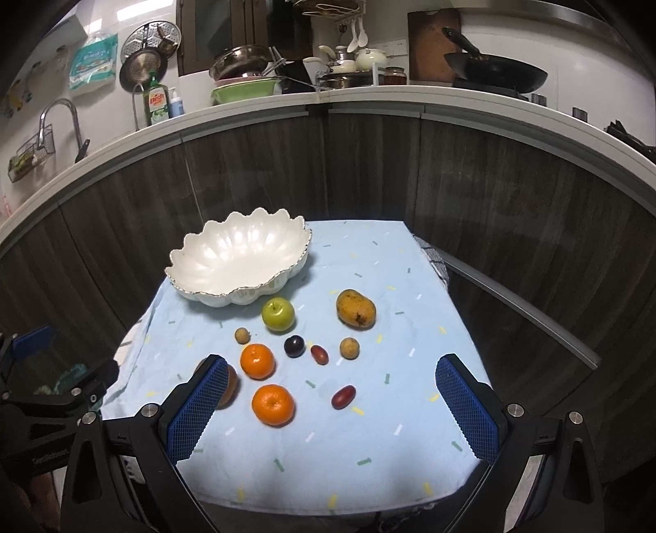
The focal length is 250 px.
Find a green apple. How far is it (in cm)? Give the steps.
Location: (278, 314)
Edge pixels: (270, 299), (286, 331)
Size in pixels = √((286 - 270)² + (331 - 299)²) = 36 px
Physical size ≈ 5.2 cm
Distance from the camera = focal length · physical size / size in pixels = 250 · 5.2 / 36 = 36.1 cm
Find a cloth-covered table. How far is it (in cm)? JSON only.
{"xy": [369, 463], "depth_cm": 21.0}
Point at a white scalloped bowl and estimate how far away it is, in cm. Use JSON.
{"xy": [240, 262], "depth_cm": 49.9}
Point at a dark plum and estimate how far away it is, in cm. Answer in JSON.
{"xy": [294, 345], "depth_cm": 31.9}
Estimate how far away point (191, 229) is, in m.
0.639
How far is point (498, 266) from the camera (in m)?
0.458
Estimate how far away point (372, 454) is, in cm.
21.8
